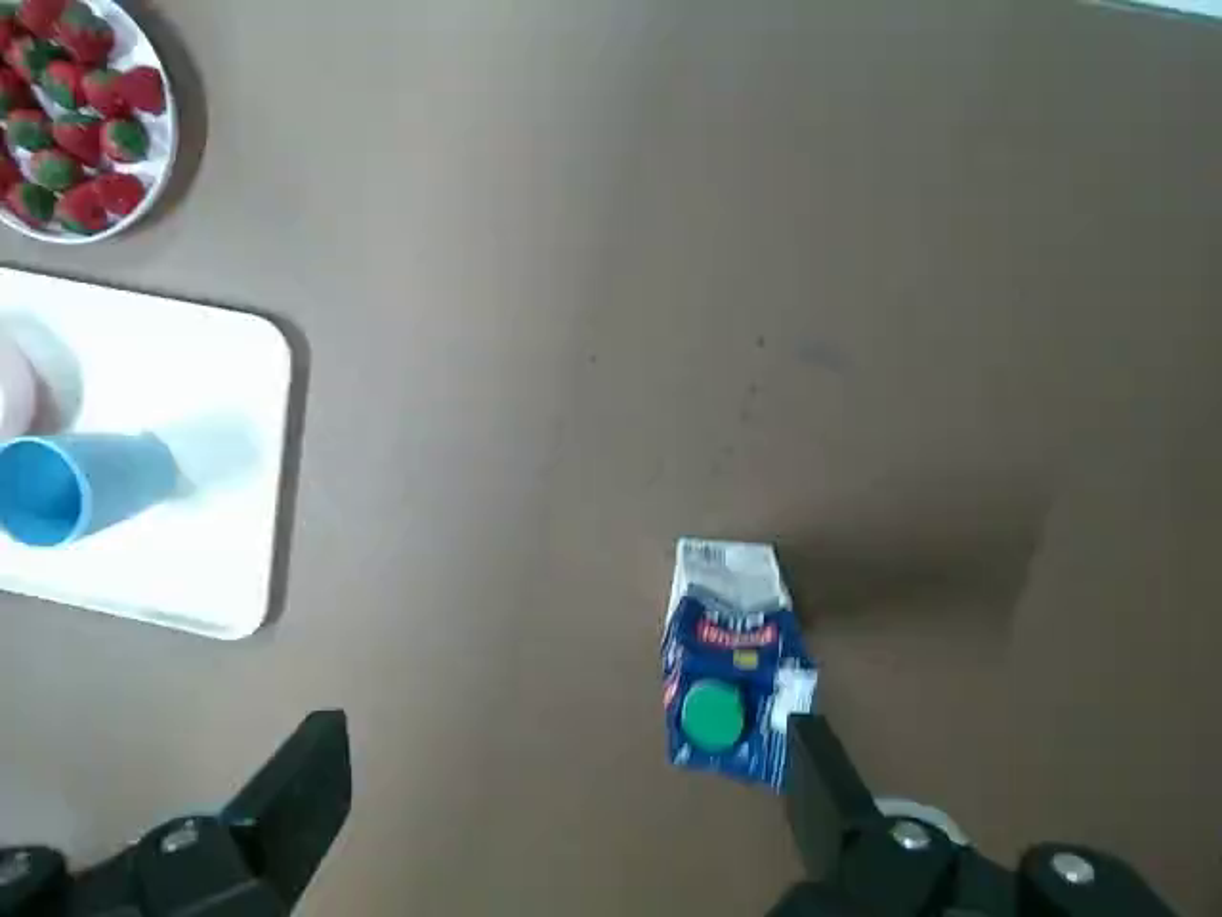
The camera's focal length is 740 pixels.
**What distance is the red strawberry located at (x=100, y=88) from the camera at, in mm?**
Roughly 517 mm.

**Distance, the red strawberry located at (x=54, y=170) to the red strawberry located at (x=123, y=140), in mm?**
It's about 56 mm.

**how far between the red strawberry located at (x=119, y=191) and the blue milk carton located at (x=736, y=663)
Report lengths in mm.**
I'd say 543 mm.

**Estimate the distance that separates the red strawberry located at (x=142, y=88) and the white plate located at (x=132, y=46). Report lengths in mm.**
roughly 31 mm

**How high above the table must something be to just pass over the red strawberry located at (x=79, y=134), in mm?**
Its top is 33 mm up.

